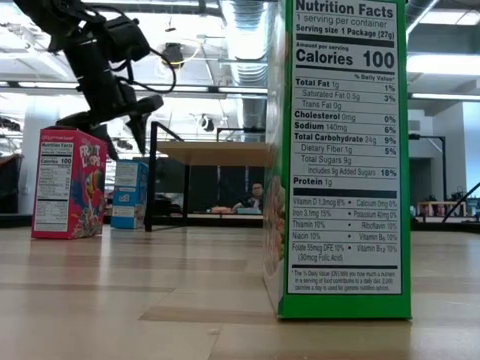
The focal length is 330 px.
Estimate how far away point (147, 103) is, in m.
0.543
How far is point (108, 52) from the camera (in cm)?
55.6
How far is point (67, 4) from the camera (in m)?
0.490
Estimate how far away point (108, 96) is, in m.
0.546
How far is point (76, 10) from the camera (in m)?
0.498
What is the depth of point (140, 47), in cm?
58.3
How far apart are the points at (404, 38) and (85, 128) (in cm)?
52.4
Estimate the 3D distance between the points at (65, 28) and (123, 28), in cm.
9.2
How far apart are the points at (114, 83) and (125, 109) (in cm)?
4.6
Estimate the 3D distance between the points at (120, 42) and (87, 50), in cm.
6.0
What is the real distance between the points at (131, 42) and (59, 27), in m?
0.107
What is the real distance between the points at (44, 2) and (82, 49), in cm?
7.4
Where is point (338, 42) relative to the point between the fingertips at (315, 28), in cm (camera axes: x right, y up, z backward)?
3.1, -1.2, -1.2
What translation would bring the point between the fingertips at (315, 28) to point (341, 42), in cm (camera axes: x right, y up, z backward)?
3.5, -1.2, -1.2
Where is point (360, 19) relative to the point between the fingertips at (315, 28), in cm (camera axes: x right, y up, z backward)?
6.1, 2.0, -1.7
